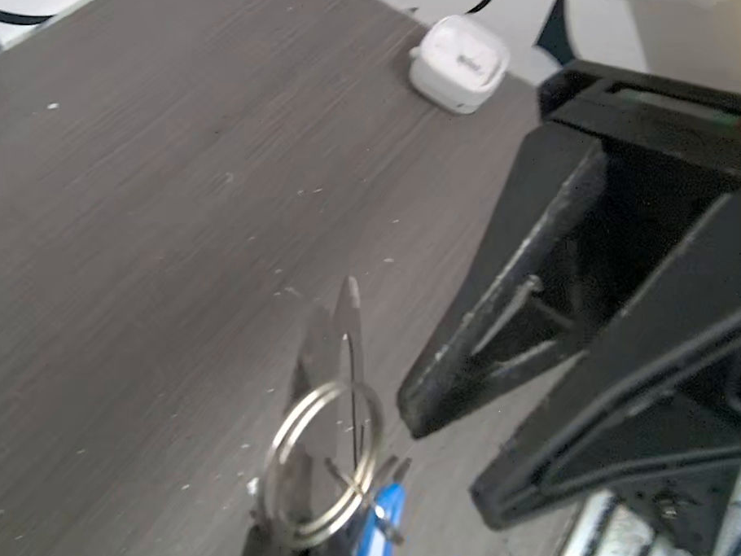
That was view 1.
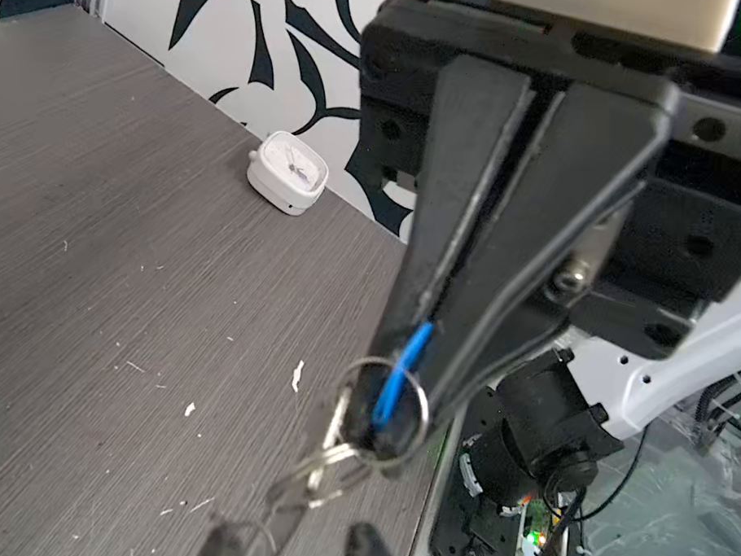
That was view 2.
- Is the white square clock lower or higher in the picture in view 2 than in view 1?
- lower
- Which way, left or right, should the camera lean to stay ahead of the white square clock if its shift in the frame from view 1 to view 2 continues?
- left
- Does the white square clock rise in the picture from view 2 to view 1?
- yes
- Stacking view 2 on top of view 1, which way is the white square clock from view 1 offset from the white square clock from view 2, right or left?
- right
